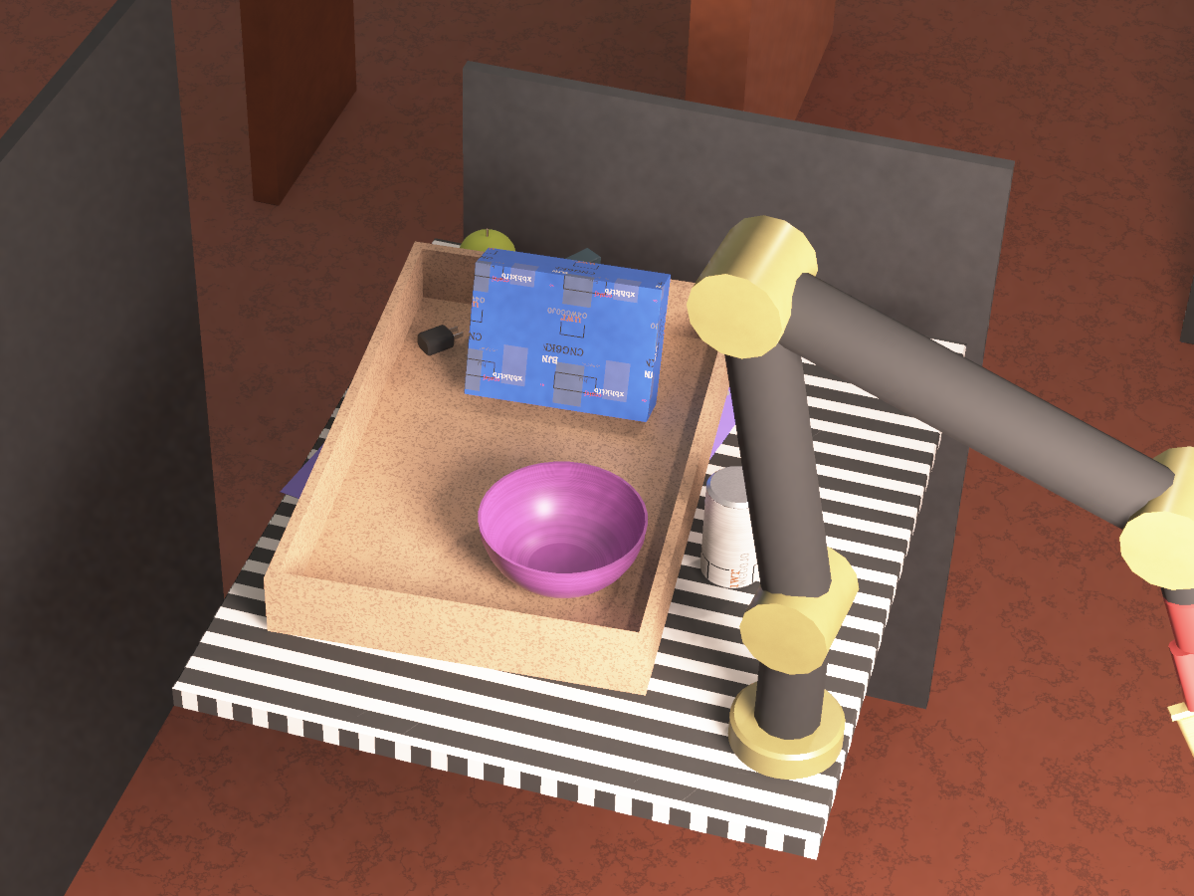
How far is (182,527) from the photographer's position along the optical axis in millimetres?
3550

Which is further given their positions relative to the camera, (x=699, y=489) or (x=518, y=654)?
(x=699, y=489)

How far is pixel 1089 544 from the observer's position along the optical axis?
397.9 centimetres

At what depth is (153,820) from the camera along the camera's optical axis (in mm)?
3503

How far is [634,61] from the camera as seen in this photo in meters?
4.99

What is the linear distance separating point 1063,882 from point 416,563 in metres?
1.16

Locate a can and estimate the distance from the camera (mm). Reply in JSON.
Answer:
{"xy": [727, 532], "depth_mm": 2711}

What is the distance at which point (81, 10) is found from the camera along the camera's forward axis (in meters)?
5.07

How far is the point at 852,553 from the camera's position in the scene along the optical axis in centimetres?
281.6

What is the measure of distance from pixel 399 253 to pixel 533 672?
1944mm

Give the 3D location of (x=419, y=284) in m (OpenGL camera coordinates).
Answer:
(-0.212, 0.195, -3.104)

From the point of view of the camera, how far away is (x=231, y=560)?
3895 millimetres

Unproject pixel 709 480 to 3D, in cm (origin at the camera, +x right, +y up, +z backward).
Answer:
(11.8, -3.4, -271.6)

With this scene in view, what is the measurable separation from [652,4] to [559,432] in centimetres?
236.7

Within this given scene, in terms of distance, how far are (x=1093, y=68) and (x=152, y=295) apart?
2.37 meters

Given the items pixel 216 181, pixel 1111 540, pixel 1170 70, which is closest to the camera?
pixel 1111 540

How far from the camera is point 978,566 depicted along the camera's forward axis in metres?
3.93

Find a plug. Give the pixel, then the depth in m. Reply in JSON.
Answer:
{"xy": [438, 339], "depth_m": 3.039}

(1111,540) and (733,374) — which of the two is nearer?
(733,374)
